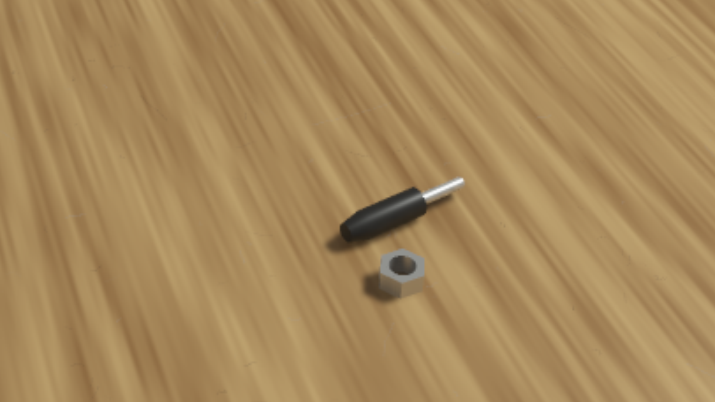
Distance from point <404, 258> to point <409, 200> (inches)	0.9 inches
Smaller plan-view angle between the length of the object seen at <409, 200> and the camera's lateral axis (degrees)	35 degrees
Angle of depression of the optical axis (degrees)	41 degrees
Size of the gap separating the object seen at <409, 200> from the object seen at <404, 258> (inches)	0.4 inches
